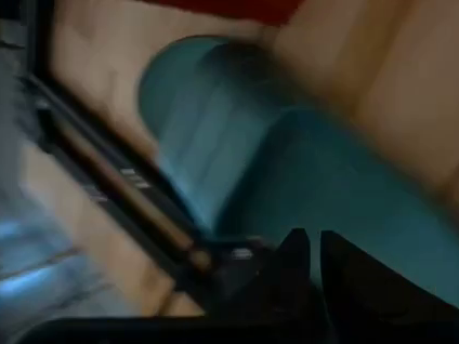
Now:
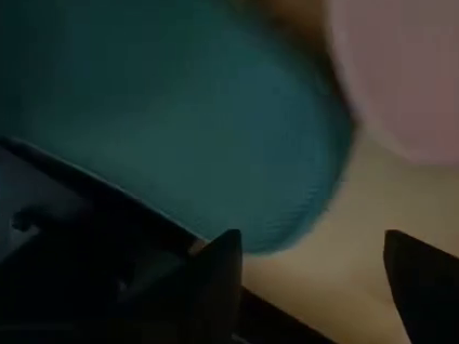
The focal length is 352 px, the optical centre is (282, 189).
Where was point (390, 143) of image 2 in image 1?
out of view
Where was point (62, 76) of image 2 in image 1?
[305, 211]
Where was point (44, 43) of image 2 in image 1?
[300, 192]
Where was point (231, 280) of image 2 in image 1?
on the gripper
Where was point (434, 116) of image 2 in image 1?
out of view
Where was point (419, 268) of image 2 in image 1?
on the gripper
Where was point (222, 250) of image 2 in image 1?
on the gripper
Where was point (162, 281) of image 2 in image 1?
on the gripper
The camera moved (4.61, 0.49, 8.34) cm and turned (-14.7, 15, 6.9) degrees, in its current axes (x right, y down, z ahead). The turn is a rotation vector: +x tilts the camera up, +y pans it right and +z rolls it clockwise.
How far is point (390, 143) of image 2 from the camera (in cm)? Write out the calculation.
Match in image 1: out of view, so can't triangulate
Depth by eye ~ 14.2 cm
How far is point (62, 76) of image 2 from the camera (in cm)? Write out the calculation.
Match in image 1: (305, 211)
Lens distortion: small
With the camera's turn undone = (305, 211) rotated by (14.7, -15, -6.9) degrees = (208, 122)
Shift in x = 208 - 62 = 146 px
Pixels from centre = 208 - 282 = -74 px
Depth = (focal length * move right - pixels from centre * move ahead) / shift = (352 * 4.61 - (-74) * 8.34) / 146 = (1622.72 - (-617.16)) / 146 = 2239.88 / 146 = 15.3 cm
